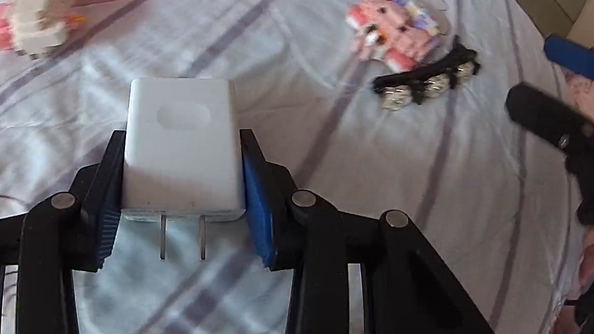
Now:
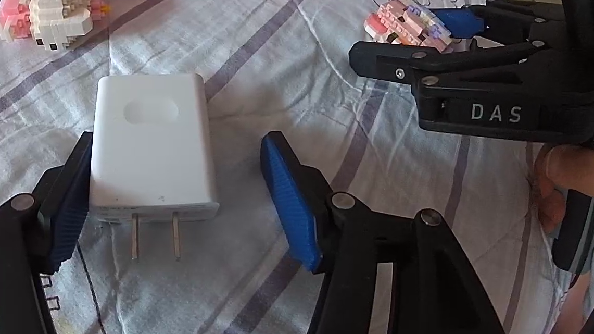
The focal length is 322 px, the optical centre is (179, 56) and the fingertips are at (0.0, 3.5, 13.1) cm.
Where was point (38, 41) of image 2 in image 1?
[19, 52]
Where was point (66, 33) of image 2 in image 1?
[43, 44]
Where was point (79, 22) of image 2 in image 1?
[52, 33]
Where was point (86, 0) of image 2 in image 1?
[60, 13]
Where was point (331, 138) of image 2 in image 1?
[295, 135]
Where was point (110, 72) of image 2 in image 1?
[81, 77]
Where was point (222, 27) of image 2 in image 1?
[188, 30]
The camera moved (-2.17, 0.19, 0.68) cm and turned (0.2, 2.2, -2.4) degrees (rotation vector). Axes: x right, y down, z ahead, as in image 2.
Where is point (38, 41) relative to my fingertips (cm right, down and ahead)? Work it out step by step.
In image 1: (19, 52)
Lens distortion: too large to triangulate
Depth ≈ 14.3 cm
Right of the camera ≈ -6.7 cm
Down from the camera ≈ -0.7 cm
From the fingertips = (right, down, depth) - fingertips = (-6.7, -0.7, 14.3) - (0.0, 3.5, 13.1) = (-6.7, -4.2, 1.2) cm
Between the fingers? no
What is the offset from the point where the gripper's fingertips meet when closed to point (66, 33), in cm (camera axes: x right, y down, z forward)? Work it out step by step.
In image 1: (43, 44)
Lens distortion: too large to triangulate
Depth ≈ 14.2 cm
Right of the camera ≈ -5.2 cm
Down from the camera ≈ -1.1 cm
From the fingertips = (right, down, depth) - fingertips = (-5.2, -1.1, 14.2) - (0.0, 3.5, 13.1) = (-5.2, -4.6, 1.1) cm
Between the fingers? no
